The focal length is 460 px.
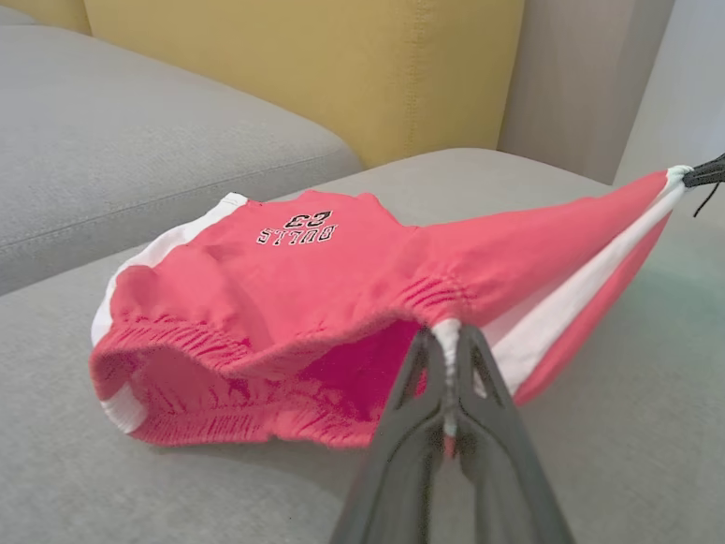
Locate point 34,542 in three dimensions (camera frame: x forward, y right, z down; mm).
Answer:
(180, -121, 101)

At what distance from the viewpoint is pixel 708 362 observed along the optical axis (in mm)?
290

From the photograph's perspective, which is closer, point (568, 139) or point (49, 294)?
point (49, 294)

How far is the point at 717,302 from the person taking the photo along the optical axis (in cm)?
34.8

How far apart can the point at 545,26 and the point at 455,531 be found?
868 mm

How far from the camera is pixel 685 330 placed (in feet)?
1.04

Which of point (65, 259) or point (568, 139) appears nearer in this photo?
point (65, 259)

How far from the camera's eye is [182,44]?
1.04 meters

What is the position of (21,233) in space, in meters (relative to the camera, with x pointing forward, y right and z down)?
(0.465, -0.305, -0.033)

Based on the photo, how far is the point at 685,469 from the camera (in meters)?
0.22

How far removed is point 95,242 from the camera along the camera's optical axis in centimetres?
49.3

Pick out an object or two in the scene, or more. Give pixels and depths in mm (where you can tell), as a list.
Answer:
- yellow backrest [297,40]: 796 mm
- garment [268,263]

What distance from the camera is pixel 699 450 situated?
230mm

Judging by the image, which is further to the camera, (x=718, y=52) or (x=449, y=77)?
(x=718, y=52)

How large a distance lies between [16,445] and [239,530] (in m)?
0.11

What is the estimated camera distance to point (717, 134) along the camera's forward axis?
0.85m

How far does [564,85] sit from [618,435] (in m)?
0.75

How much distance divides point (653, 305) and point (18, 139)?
26.65 inches
